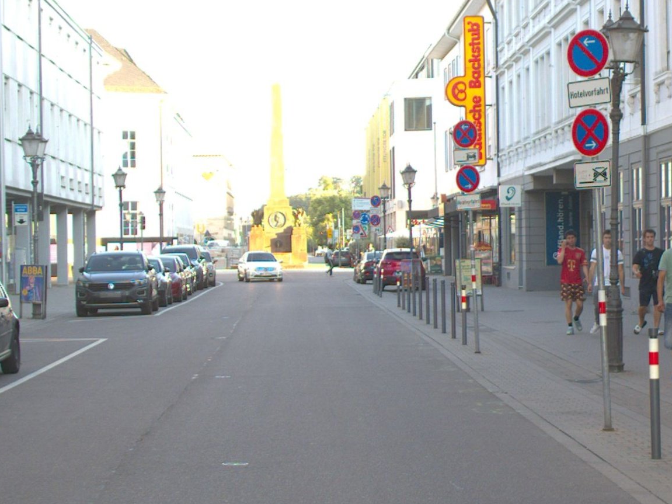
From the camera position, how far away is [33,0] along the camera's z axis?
231ft

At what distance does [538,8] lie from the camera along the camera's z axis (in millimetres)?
67795

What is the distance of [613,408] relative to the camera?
63.6 ft

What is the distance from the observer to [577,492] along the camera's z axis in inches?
499

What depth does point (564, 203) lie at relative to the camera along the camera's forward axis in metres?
65.8

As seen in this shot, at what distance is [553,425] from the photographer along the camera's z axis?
57.3 feet

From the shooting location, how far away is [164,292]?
4796 centimetres

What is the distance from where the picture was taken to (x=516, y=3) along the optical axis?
7346cm

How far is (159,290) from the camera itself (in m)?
48.0
